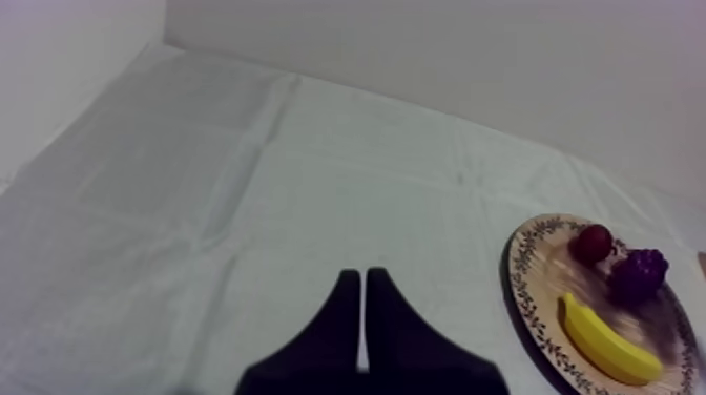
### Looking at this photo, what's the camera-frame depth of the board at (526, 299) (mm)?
386 mm

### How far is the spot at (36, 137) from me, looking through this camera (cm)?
36.3 cm

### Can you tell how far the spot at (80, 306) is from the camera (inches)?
10.3 in

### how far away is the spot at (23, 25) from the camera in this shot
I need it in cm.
28.4 cm

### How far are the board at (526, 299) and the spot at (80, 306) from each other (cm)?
41.6 cm

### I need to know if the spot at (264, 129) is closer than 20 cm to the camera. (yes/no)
no

